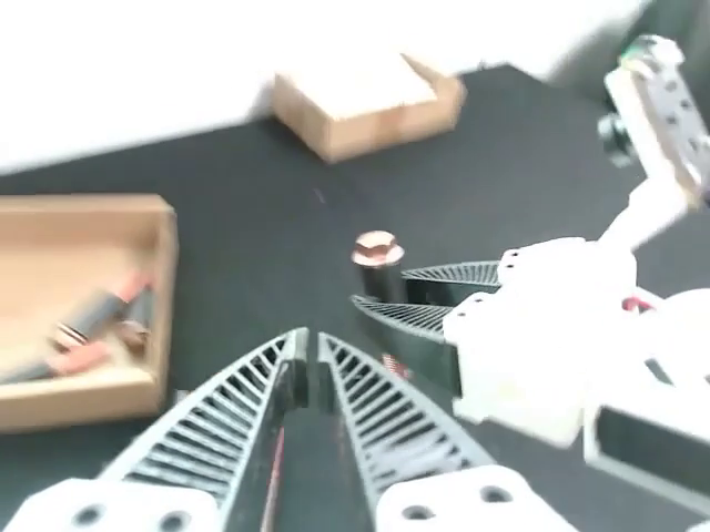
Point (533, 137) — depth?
23.9in
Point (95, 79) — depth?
17.0in
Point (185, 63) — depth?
18.2in
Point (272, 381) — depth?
4.1in
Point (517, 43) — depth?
26.7in
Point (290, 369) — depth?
4.6in
